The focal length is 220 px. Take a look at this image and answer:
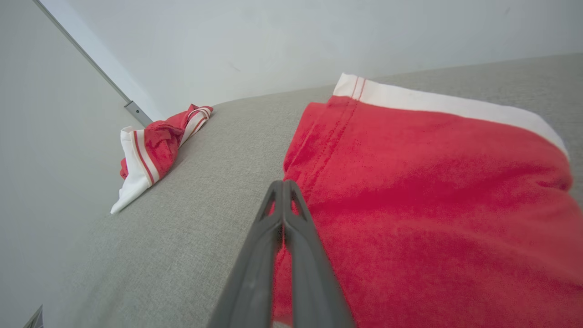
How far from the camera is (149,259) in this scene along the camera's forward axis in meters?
0.222

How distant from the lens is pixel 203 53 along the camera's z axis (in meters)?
0.614

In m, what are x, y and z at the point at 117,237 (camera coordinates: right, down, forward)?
(-0.221, 0.095, 0.277)

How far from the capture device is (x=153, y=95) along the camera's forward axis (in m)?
0.904

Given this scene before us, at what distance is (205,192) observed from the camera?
0.253 meters

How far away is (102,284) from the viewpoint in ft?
0.769

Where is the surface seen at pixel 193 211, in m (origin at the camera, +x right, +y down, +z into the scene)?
(-0.105, 0.052, 0.238)

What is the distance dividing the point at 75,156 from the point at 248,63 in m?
0.724

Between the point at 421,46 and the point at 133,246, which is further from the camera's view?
the point at 421,46

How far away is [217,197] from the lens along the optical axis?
0.773ft

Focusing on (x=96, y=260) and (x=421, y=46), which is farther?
(x=421, y=46)

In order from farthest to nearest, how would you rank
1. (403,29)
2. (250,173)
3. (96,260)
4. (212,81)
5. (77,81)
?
(77,81) > (212,81) > (403,29) > (96,260) > (250,173)

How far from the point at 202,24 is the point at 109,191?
71.4cm

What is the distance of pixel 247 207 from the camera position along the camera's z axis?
0.682ft

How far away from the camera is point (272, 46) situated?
1.649 ft

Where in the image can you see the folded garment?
[432, 205]

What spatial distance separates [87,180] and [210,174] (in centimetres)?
82.9

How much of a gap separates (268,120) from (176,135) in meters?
0.170
